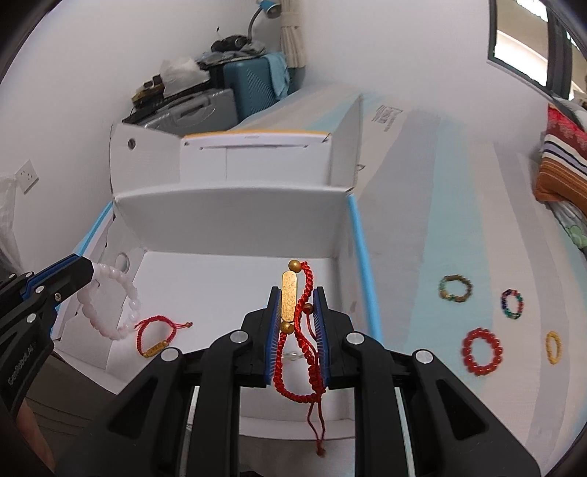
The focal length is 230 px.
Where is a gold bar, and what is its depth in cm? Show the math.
Location: (290, 279)
Endpoints: (289, 270), (289, 322)
Apparent size = 322 - 270 = 52 px
Physical size: about 2.9 cm
Distance from the camera = focal length * physical size / apparent size = 230 * 2.9 / 52 = 12.8 cm
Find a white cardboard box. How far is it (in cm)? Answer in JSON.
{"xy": [208, 219], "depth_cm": 27.6}
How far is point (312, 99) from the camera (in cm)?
86.6
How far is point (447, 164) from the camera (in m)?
0.57
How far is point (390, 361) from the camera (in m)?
0.06
